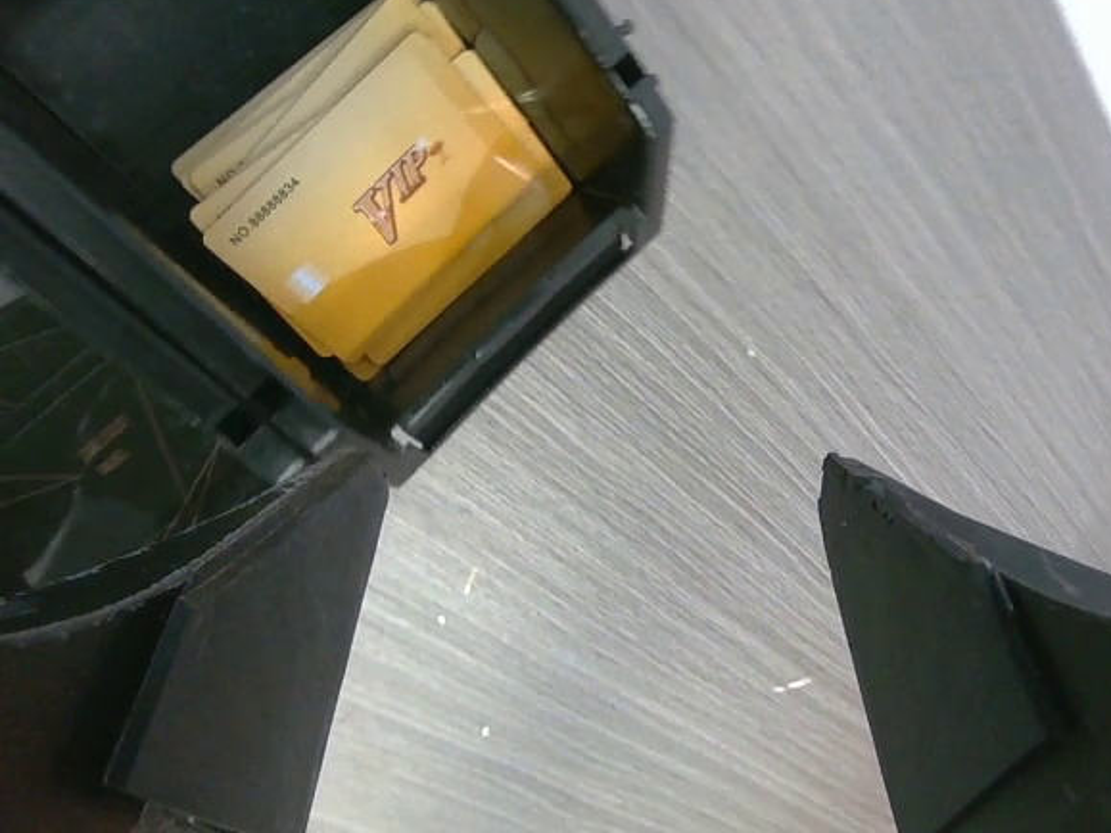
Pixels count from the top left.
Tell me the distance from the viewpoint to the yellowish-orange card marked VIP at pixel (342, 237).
About 0.217 m.

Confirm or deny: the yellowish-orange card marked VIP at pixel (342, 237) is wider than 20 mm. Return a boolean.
True

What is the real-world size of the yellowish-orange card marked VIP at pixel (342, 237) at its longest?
About 0.086 m.

